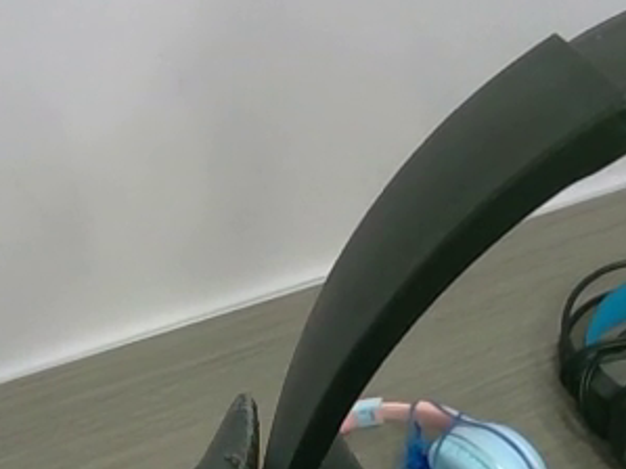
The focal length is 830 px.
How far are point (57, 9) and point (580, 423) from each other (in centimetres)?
49.6

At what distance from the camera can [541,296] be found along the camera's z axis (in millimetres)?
754

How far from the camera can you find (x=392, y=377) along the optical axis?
0.69 m

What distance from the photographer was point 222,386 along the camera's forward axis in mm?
696

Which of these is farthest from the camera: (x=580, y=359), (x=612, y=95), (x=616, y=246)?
(x=616, y=246)

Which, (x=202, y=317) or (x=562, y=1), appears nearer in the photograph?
(x=562, y=1)

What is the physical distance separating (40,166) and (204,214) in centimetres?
14.2

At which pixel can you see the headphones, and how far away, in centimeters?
(467,164), 8.3 centimeters

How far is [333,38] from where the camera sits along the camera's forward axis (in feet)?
2.06

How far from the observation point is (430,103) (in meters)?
0.70

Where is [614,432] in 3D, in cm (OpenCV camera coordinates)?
(22.4, 14.7, 60.0)

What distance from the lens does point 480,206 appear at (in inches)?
3.04

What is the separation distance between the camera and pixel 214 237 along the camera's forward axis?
0.71 m

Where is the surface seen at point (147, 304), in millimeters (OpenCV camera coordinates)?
(-148, 63, 730)

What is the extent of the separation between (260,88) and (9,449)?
0.35 m

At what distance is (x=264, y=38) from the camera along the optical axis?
1.987 feet

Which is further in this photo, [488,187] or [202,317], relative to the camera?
[202,317]
